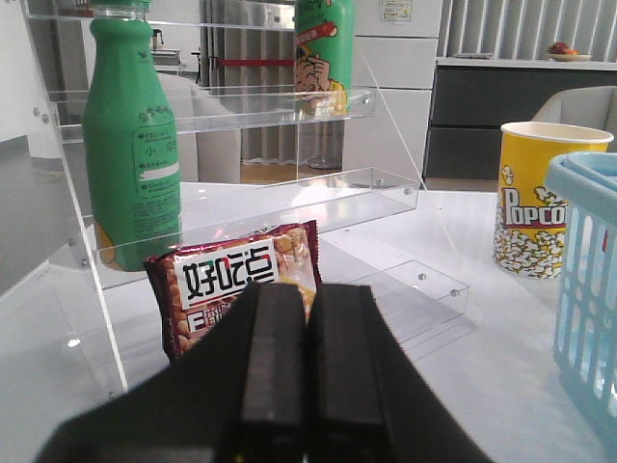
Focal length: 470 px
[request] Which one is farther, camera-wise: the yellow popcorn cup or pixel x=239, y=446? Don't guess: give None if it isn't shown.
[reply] yellow popcorn cup
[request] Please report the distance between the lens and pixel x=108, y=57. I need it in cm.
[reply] 32.3
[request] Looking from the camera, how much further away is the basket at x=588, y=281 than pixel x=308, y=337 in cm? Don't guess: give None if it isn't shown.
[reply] 25.7
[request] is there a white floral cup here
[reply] nope
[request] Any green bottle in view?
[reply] yep
